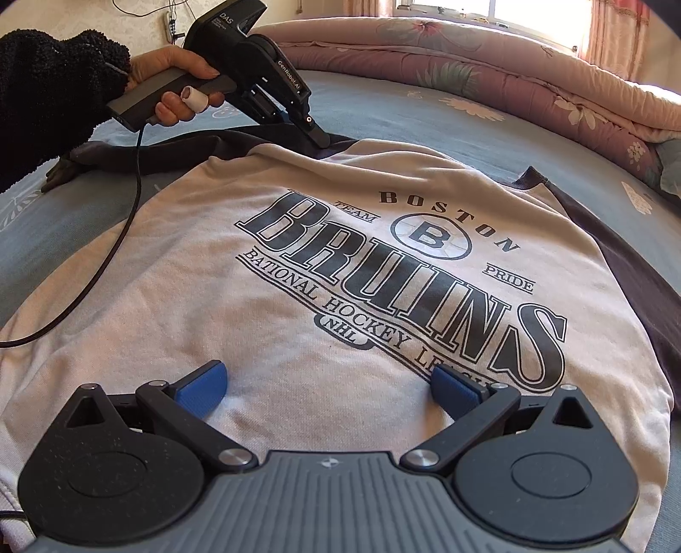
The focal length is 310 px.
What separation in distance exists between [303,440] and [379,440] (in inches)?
1.24

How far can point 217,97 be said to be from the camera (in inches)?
10.00

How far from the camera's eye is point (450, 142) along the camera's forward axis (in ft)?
1.26

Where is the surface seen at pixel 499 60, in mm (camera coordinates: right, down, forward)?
(428, -587, 551)

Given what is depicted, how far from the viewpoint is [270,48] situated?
0.22 meters

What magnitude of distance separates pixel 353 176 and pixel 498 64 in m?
0.70

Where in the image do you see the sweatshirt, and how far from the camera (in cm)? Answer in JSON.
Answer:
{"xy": [297, 341], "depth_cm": 15.7}

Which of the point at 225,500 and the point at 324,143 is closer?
the point at 225,500

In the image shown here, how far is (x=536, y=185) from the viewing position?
0.28m

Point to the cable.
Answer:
(105, 263)

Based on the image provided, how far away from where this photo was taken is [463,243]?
0.726 ft

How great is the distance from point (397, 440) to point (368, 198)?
0.20 metres

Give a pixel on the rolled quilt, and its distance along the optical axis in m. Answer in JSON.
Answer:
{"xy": [489, 85], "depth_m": 0.595}

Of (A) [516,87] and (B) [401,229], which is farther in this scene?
(A) [516,87]

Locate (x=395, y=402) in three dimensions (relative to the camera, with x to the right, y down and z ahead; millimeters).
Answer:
(29, 49, 133)

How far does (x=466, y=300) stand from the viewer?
0.565 feet

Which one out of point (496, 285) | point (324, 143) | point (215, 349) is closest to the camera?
point (215, 349)

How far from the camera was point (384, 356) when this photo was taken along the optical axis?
15.1cm

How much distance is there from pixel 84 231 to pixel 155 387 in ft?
0.87

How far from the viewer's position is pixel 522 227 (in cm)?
23.7
